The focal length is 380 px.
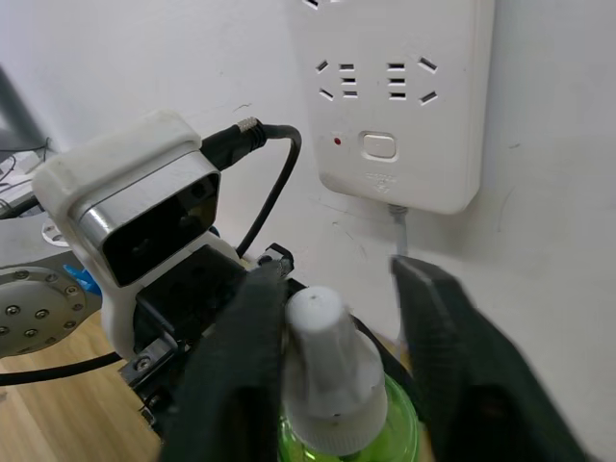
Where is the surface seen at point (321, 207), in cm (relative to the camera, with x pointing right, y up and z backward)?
(1.2, 1.9, -34.5)

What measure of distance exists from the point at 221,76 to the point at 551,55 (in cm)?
26.6

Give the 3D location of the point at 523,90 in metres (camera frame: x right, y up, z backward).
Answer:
(0.098, 0.063, -0.170)

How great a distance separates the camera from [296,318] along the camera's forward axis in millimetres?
86

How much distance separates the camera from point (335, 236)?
35.3 centimetres

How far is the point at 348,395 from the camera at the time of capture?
0.297 feet

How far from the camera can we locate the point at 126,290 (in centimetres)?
13.1

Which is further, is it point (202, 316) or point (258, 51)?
point (258, 51)

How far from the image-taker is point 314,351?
86mm

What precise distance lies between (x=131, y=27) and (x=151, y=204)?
391 millimetres

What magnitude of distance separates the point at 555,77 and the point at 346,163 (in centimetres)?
10.8

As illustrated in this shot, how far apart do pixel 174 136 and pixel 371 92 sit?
4.38 inches

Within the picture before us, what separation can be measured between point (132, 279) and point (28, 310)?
0.098 m

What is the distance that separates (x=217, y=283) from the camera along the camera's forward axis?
141 millimetres

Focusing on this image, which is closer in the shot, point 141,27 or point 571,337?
point 571,337

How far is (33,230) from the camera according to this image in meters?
0.181

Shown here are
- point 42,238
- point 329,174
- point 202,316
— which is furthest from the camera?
point 329,174

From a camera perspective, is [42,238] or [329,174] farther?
[329,174]

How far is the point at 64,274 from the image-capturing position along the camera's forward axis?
0.183m

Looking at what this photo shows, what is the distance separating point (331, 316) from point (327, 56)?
0.484 ft

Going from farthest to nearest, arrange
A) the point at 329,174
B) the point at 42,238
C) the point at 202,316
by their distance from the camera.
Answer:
the point at 329,174
the point at 42,238
the point at 202,316

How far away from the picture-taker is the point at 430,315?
0.246 feet

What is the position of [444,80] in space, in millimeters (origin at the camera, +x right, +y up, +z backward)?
(59, 65, -163)
